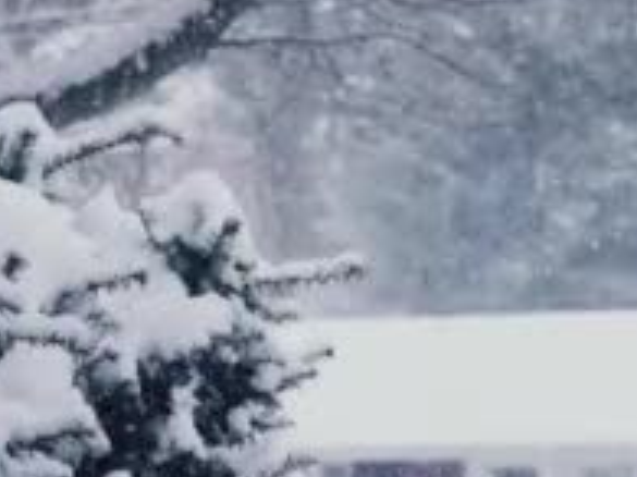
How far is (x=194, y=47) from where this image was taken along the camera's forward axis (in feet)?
28.9

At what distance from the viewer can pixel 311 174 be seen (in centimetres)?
5295

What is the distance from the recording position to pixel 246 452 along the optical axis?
4783mm

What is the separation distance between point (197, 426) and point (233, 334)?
230 millimetres

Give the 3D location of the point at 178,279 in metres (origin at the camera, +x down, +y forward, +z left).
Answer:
(0.09, 4.81, 0.31)

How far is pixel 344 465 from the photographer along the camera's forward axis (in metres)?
33.9

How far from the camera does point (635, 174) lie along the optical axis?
1726 inches

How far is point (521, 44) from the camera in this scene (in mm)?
11880

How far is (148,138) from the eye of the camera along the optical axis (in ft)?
17.0

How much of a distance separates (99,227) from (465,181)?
40.6 metres

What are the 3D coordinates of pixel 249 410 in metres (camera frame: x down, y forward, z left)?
(0.39, 4.84, 0.15)

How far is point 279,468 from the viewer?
4.87 metres

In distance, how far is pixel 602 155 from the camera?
44.1 metres

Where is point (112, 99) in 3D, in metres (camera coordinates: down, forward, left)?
(-0.56, 8.79, 0.83)
